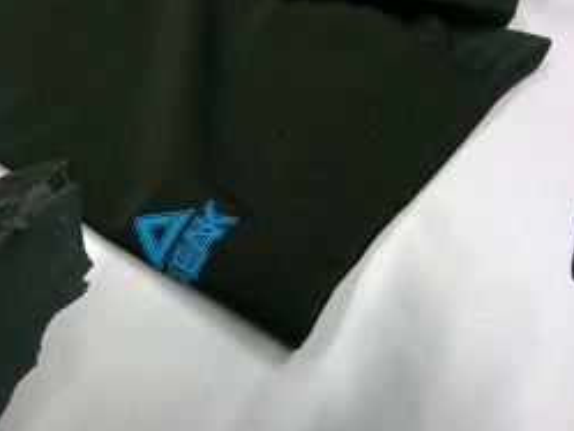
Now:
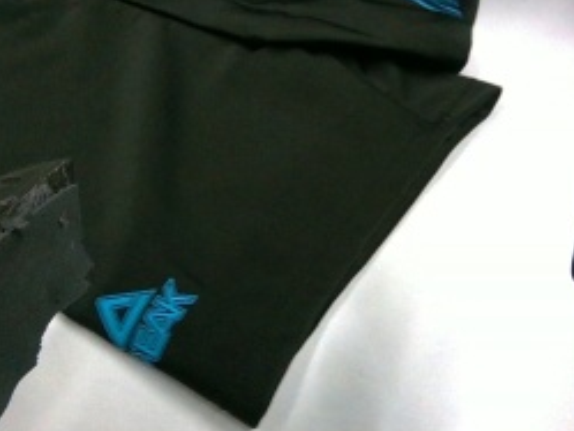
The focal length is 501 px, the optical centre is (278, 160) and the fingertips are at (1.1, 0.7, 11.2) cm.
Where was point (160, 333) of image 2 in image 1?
[199, 251]
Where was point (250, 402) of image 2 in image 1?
[292, 324]
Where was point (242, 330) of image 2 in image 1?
[284, 253]
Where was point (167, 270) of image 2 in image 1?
[206, 193]
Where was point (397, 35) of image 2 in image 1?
out of view
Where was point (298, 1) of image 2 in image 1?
out of view
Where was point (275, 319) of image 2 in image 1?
[319, 244]
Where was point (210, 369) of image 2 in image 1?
[251, 289]
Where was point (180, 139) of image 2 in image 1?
[220, 77]
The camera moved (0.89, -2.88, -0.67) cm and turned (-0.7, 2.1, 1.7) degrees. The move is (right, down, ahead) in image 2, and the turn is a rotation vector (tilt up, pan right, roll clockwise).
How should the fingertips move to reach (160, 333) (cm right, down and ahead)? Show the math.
In image 1: (199, 251)
Lens distortion: small
Corrected for the turn = (199, 251) rotated by (0.7, -2.1, -1.7) degrees = (183, 248)
Disparity in y = 248 − 333 = -85 px
Pixels from centre = 248 − 160 = 88 px
Depth = (focal length × move down − pixels from centre × move ahead) ÷ disparity = (501 × (-2.88) − 88 × (-0.67)) ÷ (-85) = (-1442.88 − (-58.96)) ÷ (-85) = -1383.92 ÷ (-85) = 16.3 cm
Right of the camera = (x − centre x) × depth ÷ focal length = (160 − 278) × 16.3 ÷ 501 = -3.8 cm
Down from the camera = (y − centre y) × depth ÷ focal length = (333 − 160) × 16.3 ÷ 501 = 5.6 cm
Offset = (right, down, depth) − fingertips = (-3.8, 5.6, 16.3) − (1.1, 0.7, 11.2) = (-4.9, 4.9, 5.1) cm
Between the fingers? no
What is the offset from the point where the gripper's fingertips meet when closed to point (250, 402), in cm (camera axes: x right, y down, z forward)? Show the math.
In image 1: (292, 324)
Lens distortion: small
Corrected for the turn = (292, 324) rotated by (0.7, -2.1, -1.7) degrees = (278, 317)
Disparity in y = 317 − 402 = -85 px
Pixels from centre = 317 − 160 = 157 px
Depth = (focal length × move down − pixels from centre × move ahead) ÷ disparity = (501 × (-2.88) − 157 × (-0.67)) ÷ (-85) = (-1442.88 − (-105.19)) ÷ (-85) = -1337.69 ÷ (-85) = 15.7 cm
Right of the camera = (x − centre x) × depth ÷ focal length = (250 − 278) × 15.7 ÷ 501 = -0.9 cm
Down from the camera = (y − centre y) × depth ÷ focal length = (402 − 160) × 15.7 ÷ 501 = 7.6 cm
Offset = (right, down, depth) − fingertips = (-0.9, 7.6, 15.7) − (1.1, 0.7, 11.2) = (-2.0, 6.9, 4.5) cm
Between the fingers? no
